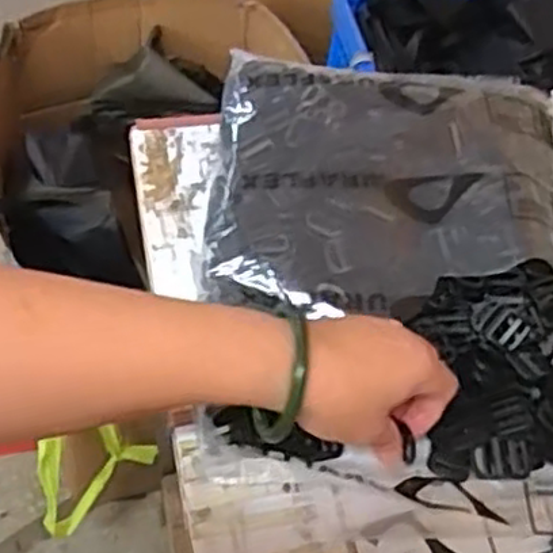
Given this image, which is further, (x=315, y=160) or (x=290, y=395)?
(x=315, y=160)

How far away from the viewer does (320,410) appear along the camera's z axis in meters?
0.449

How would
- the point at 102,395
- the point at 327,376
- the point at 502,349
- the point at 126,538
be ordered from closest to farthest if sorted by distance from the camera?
the point at 102,395 < the point at 327,376 < the point at 502,349 < the point at 126,538

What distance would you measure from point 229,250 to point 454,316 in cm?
15.8

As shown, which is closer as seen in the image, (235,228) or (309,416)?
(309,416)

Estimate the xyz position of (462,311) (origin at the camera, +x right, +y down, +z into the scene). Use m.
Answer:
(0.125, 0.023, 0.576)

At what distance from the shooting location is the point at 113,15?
117.7 centimetres

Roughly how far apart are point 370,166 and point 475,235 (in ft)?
0.291

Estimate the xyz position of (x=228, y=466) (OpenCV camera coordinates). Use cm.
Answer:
(-2.9, 11.3, 51.7)

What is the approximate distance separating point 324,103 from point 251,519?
30.8cm

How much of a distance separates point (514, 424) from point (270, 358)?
192mm

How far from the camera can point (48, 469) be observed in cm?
101.8

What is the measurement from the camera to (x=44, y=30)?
1146 mm

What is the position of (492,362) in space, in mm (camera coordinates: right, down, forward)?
(139, 55, 553)

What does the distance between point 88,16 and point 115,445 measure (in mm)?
571

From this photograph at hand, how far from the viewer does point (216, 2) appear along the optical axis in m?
1.198

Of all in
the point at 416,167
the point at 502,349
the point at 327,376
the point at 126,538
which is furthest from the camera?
the point at 126,538

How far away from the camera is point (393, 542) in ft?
1.668

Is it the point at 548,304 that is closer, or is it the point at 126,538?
the point at 548,304

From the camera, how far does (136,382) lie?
40.7 cm

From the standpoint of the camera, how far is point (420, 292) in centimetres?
57.0

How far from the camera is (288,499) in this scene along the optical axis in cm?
51.9

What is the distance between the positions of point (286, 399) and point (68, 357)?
11.3 centimetres
